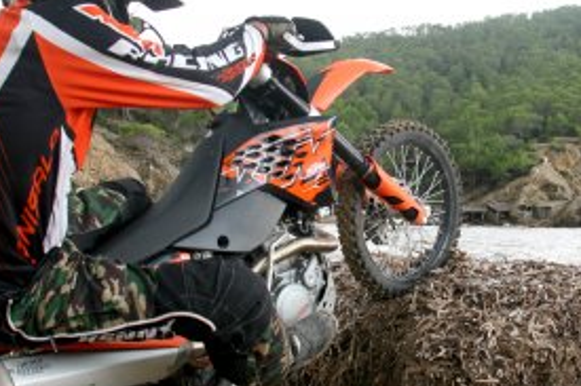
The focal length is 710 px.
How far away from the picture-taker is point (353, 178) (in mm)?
3853

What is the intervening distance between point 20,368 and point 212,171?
955 millimetres

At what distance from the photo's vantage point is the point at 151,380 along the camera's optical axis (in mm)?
2327

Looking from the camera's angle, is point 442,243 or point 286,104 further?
point 442,243

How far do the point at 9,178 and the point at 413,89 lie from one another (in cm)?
5598

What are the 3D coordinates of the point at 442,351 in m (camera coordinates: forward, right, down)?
(3.25, 0.71, 0.73)

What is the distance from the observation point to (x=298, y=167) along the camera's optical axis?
2.86m

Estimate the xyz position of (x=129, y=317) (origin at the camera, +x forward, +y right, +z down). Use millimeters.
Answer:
(2155, -469, 369)

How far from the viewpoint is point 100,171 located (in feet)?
115

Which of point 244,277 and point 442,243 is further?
point 442,243

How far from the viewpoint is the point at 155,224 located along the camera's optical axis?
2.57 meters

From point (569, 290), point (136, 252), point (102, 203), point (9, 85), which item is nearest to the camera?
point (9, 85)

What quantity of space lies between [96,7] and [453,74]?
233 feet

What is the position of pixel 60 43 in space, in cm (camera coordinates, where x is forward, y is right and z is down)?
(208, -64, -42)

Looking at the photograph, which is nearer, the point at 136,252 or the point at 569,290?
the point at 136,252

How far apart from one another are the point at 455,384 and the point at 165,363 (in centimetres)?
143

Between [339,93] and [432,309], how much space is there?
3.89 feet

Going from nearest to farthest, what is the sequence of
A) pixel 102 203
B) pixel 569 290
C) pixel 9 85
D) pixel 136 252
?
pixel 9 85
pixel 136 252
pixel 102 203
pixel 569 290

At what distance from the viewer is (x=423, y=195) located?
4383mm

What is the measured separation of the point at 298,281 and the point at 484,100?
59.6 meters

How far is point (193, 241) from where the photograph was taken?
8.22 feet

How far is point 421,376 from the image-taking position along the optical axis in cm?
323

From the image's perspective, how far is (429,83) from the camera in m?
62.9
